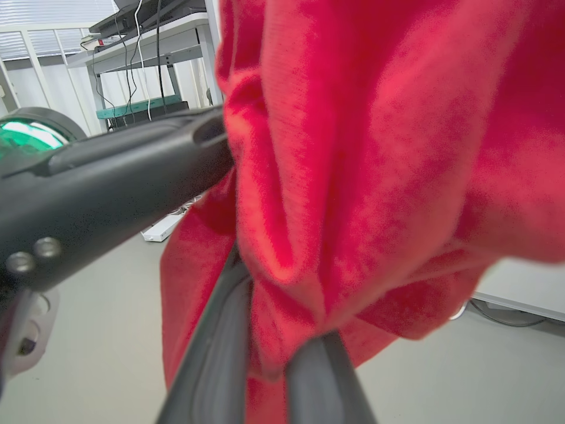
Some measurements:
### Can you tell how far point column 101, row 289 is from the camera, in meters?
About 0.988 meters from the camera.

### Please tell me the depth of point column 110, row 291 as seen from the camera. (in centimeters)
The depth is 97.3 centimeters.

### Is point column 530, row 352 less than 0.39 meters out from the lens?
no

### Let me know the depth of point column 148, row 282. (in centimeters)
The camera is 97.8 centimeters from point column 148, row 282.

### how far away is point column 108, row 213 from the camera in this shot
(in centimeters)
6.6 centimeters from the camera.

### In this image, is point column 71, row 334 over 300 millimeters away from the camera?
yes

